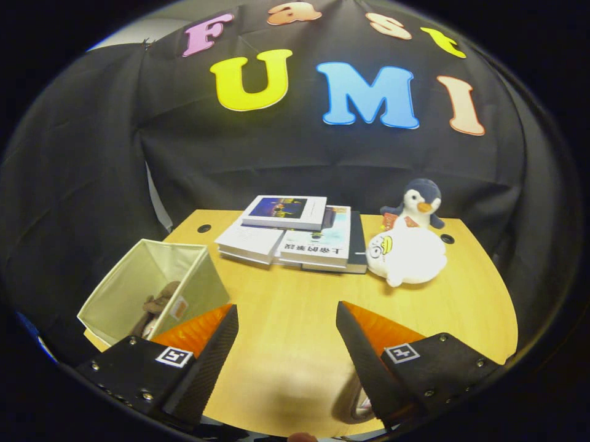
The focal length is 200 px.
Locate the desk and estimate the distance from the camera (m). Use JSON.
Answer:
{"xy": [287, 331], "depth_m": 0.333}

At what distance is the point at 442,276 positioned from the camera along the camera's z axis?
401 mm

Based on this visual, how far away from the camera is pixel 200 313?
29.3 centimetres

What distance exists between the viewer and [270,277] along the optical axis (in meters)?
0.466

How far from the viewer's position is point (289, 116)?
63.5 cm

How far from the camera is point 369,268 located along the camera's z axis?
1.463ft

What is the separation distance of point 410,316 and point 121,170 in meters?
1.168

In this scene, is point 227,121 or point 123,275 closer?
point 123,275

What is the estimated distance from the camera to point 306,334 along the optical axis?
1.067 feet

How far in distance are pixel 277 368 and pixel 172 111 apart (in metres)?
1.054

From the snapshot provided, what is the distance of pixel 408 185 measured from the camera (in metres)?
0.471

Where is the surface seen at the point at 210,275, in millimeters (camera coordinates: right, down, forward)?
(-156, 116, 338)

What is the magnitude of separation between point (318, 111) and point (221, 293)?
0.699m

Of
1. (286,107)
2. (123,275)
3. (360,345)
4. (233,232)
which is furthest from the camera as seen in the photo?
(286,107)

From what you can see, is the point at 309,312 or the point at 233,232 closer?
the point at 309,312

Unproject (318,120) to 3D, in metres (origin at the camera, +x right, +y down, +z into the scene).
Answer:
(0.086, -0.408, 0.629)

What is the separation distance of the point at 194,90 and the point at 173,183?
524 millimetres

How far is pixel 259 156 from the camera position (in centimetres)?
74.2
